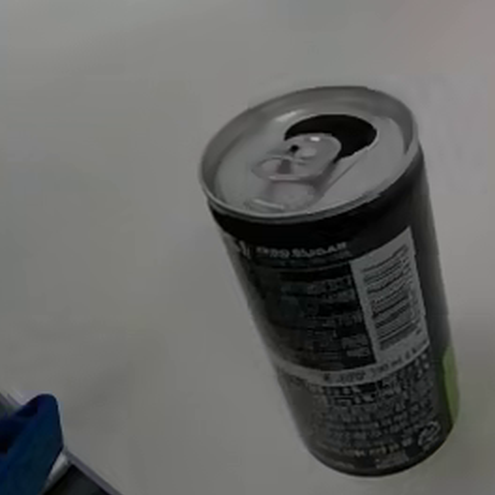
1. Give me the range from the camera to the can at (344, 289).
166 mm.
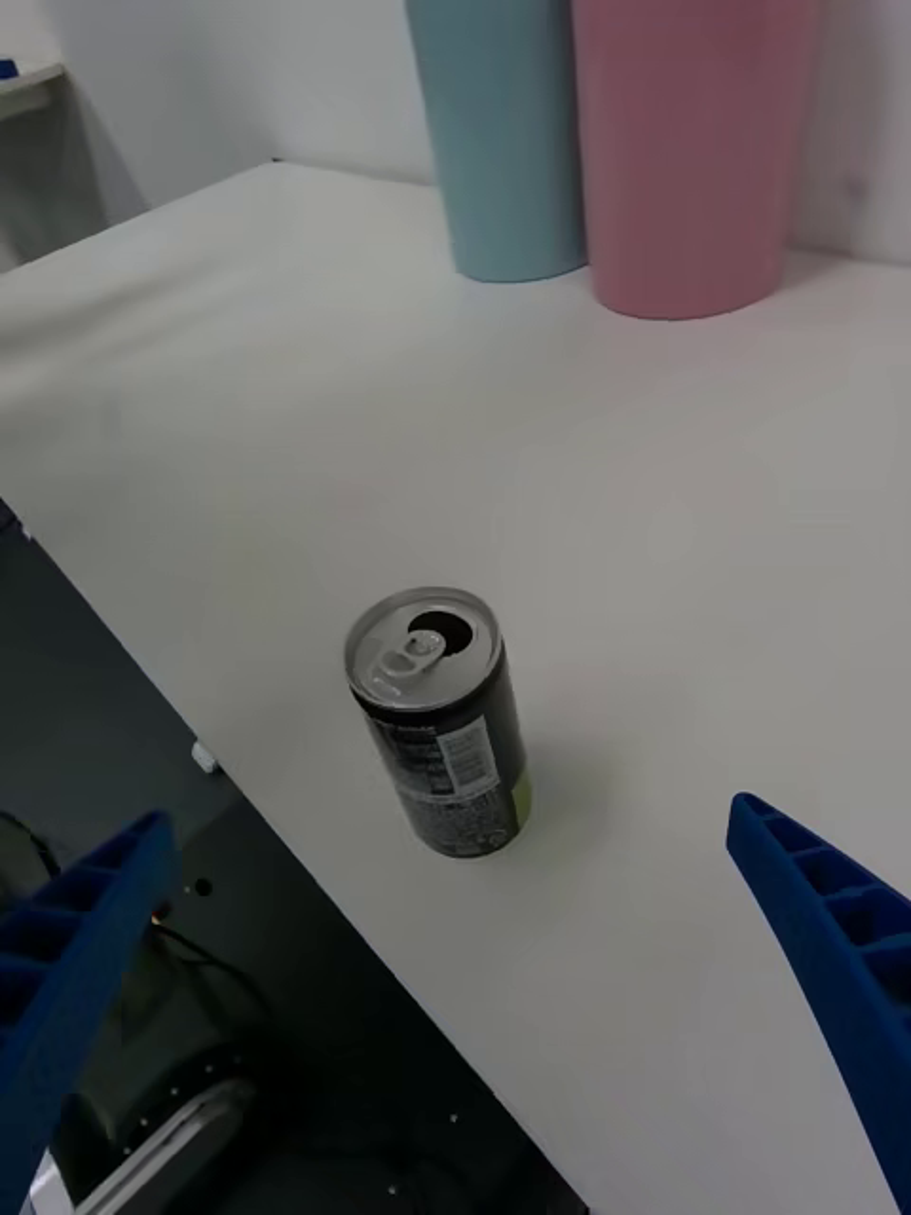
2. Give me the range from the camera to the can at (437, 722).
231 mm.
